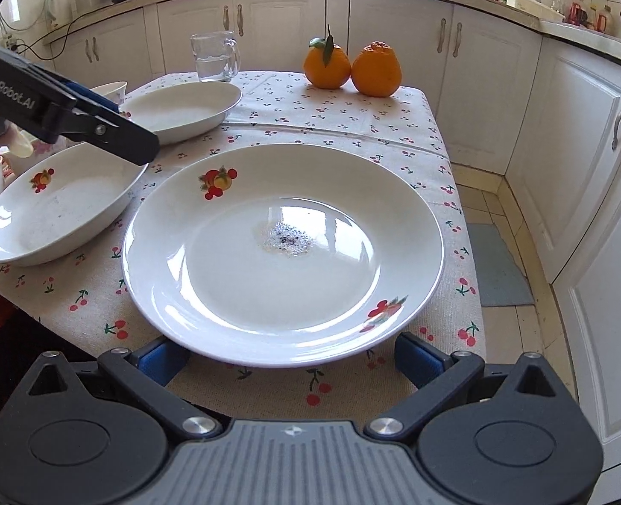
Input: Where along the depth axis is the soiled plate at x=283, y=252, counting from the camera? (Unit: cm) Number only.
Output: 19.1
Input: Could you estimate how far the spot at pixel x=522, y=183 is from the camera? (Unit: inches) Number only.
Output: 40.1
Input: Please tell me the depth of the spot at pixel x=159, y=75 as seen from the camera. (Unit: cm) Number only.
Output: 120.2
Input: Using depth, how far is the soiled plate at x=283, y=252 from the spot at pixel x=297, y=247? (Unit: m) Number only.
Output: 0.010
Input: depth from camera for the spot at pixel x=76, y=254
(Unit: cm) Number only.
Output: 18.8
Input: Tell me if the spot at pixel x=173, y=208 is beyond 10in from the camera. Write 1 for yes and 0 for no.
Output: 0
